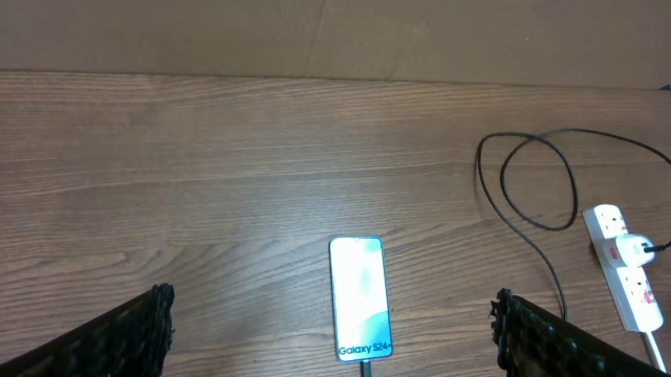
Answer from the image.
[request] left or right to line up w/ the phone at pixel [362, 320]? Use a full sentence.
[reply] To bring the tool in line with the phone at pixel [362, 320], nudge it right.
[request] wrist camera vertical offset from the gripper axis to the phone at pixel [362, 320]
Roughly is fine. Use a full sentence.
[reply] The up/down offset of the phone at pixel [362, 320] from the tool axis, in the end effector's frame, is 28 cm down.
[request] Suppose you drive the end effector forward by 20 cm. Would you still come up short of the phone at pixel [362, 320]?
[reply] Yep.
